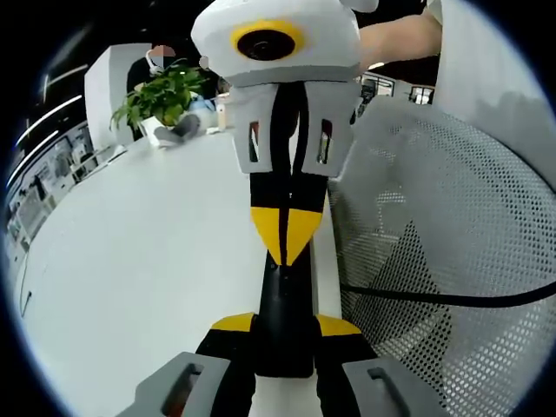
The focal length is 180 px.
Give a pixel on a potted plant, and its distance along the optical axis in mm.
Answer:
(161, 94), 366 mm

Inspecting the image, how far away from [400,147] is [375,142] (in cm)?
3.9

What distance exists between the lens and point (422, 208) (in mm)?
150

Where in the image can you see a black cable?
(434, 297)

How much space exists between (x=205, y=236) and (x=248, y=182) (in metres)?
0.123

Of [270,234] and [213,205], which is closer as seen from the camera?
[270,234]

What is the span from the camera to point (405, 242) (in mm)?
164

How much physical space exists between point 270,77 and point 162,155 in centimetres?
53.2

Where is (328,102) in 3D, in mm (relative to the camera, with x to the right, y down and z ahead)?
(23, -69, 84)

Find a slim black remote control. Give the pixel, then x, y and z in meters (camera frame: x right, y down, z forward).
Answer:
(284, 300), at (-0.002, 0.051, 0.120)

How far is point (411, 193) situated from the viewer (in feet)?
0.538

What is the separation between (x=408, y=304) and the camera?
0.424ft

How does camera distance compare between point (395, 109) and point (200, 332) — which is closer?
point (200, 332)

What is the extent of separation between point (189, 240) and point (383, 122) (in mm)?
281

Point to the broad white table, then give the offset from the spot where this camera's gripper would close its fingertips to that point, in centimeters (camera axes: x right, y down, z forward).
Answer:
(148, 252), offset (-16.1, -1.9, 4.3)

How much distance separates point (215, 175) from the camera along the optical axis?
300 mm

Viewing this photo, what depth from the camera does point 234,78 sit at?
2.97 inches

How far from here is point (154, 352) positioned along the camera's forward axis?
9.1 cm

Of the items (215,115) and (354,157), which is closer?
(354,157)

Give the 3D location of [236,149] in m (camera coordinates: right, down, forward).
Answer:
(-0.033, -0.048, 0.107)

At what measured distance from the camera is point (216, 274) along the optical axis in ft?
0.505
